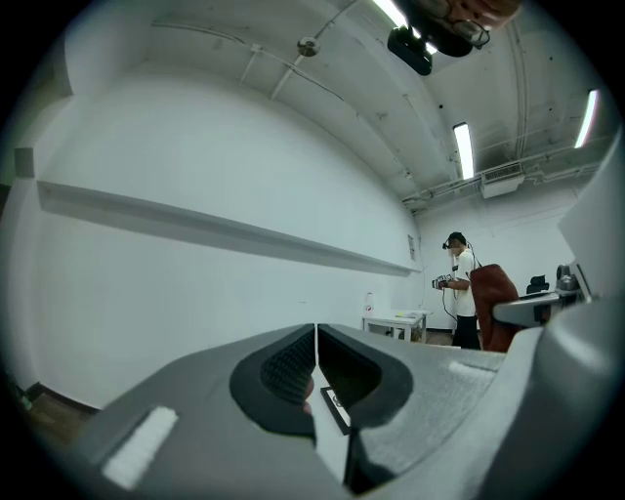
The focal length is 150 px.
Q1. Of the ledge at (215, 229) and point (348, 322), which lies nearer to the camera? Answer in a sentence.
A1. Pretty sure it's the ledge at (215, 229).

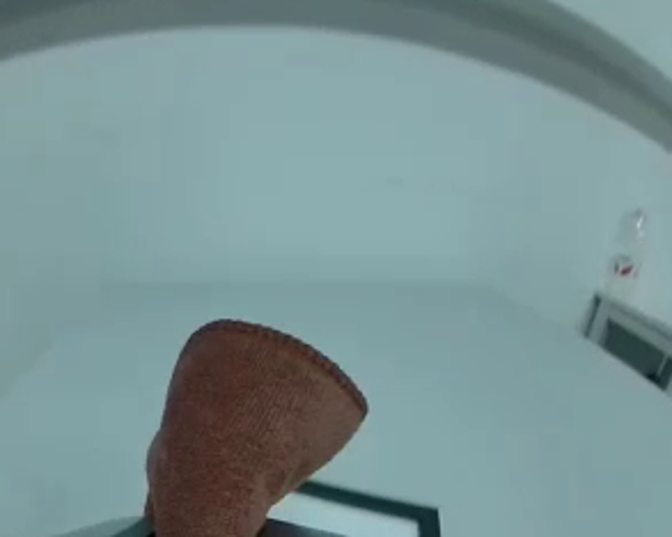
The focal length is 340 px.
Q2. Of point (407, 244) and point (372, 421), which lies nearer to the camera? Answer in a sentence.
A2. Pretty sure it's point (372, 421).

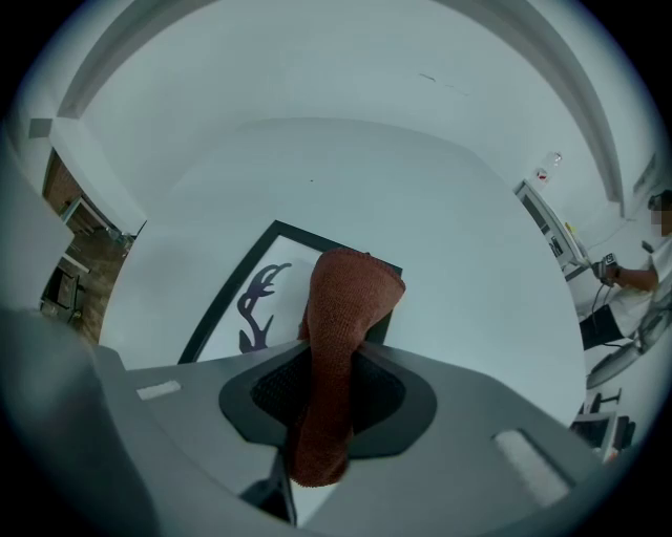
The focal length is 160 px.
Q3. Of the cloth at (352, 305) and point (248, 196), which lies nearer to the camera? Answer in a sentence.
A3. Pretty sure it's the cloth at (352, 305).

